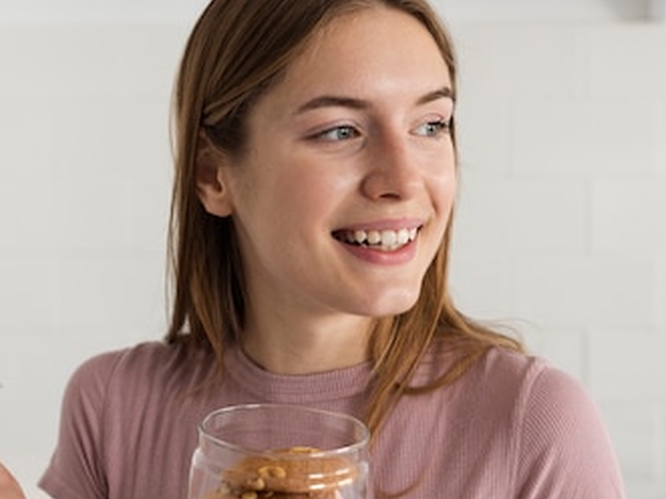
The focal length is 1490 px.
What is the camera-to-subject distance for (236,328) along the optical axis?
134 cm

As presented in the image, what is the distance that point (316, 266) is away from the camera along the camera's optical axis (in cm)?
113

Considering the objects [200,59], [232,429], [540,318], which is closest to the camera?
[232,429]

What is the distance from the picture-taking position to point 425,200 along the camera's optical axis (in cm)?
113

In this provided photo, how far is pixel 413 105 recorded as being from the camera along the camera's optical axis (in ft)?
3.75

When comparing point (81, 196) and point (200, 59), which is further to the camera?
point (81, 196)

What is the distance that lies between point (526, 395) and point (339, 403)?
0.55 feet

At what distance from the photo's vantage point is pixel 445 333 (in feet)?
4.27

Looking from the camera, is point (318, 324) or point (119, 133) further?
point (119, 133)

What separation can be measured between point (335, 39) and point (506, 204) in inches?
38.9

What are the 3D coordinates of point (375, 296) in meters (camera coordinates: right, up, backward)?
(0.03, -0.04, -1.12)

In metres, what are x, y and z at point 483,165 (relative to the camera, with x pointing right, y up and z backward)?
(0.21, 0.12, -2.10)

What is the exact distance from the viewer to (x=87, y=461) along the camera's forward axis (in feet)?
4.30

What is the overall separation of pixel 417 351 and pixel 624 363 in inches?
36.8

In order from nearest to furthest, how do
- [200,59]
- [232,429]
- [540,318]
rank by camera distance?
[232,429]
[200,59]
[540,318]

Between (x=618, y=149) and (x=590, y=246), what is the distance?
14cm

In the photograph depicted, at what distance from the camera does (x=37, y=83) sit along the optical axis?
7.04 ft

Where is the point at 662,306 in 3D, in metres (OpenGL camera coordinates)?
(0.47, -0.08, -2.11)

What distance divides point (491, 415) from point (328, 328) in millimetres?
163

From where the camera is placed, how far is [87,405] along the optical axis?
1.33 meters

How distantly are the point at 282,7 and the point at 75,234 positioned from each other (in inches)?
41.6

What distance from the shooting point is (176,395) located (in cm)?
131

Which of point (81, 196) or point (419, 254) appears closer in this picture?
point (419, 254)
